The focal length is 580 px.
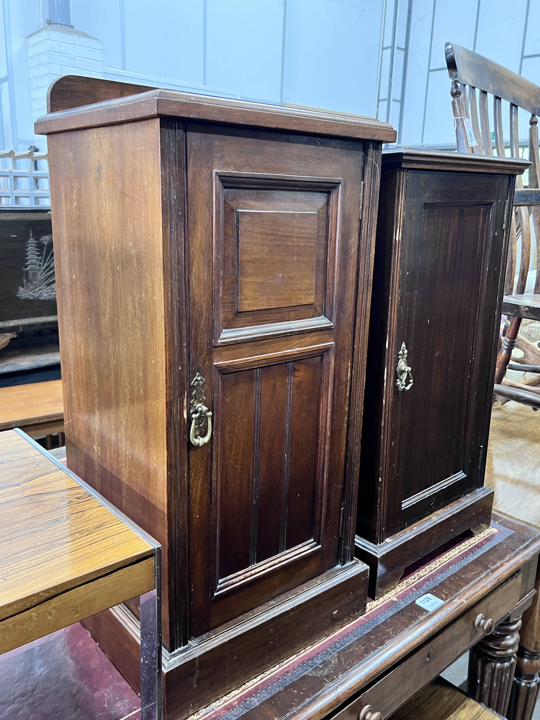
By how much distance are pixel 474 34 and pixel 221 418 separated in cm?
612

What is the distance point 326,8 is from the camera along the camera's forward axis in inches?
220

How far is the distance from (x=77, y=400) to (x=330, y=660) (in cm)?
66

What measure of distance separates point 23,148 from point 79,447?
3.59 m

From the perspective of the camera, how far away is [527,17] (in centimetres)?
521

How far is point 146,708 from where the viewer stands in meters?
0.79

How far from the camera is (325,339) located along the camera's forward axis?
3.27 ft

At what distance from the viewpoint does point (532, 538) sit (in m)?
1.49

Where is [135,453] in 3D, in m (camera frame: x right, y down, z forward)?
(-0.21, 0.15, 0.90)

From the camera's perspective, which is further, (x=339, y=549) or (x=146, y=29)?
(x=146, y=29)

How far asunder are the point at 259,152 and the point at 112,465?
1.83ft

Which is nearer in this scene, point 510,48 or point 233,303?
point 233,303

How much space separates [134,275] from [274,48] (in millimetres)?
5020

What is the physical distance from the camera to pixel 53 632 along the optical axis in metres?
0.70

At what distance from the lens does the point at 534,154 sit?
2.06 m

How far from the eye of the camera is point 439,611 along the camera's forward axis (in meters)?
1.20

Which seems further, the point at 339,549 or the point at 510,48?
the point at 510,48

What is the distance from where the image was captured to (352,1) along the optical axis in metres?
5.74

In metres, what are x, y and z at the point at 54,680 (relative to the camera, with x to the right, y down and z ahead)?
(-0.38, 0.56, 1.02)

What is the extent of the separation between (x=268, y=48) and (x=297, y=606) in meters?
5.10

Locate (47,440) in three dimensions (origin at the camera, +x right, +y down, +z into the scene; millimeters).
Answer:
(-904, 328, 2352)

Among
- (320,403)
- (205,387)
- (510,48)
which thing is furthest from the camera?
(510,48)

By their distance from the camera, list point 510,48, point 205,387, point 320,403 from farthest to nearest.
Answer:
point 510,48 → point 320,403 → point 205,387
